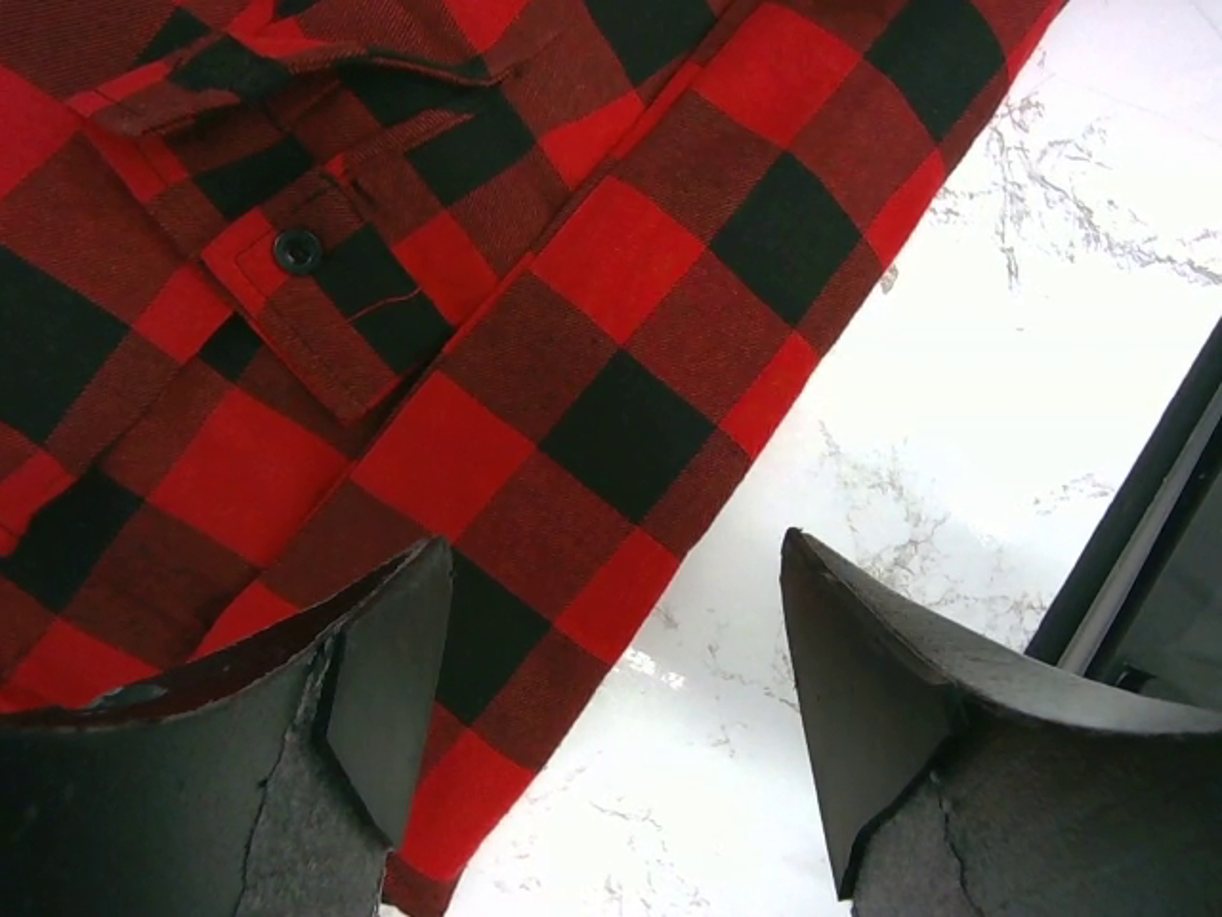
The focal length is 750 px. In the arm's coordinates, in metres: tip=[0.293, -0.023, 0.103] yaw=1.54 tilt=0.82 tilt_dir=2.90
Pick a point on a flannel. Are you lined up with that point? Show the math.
Flannel: pixel (371, 276)
Spot straight below the gripper: (560, 503)
Error right in the image ≈ -0.052 m
Error up in the image ≈ 0.066 m
Image right, in the arm's axes = (cos(yaw), sin(yaw)) = (cos(1.54), sin(1.54)) = (0.031, 1.000)
Image up, in the arm's axes = (-sin(yaw), cos(yaw)) = (-1.000, 0.031)
Move = error right × image right + error up × image up = -0.052 × (0.031, 1.000) + 0.066 × (-1.000, 0.031) = (-0.068, -0.050) m
Goal = tip + move = (0.293, -0.023) + (-0.068, -0.050) = (0.225, -0.073) m
Length of the move = √((-0.068)² + (-0.050)²) = 0.084 m
Lined up (within 0.02 m)? 0.084 ≥ 0.02, so no
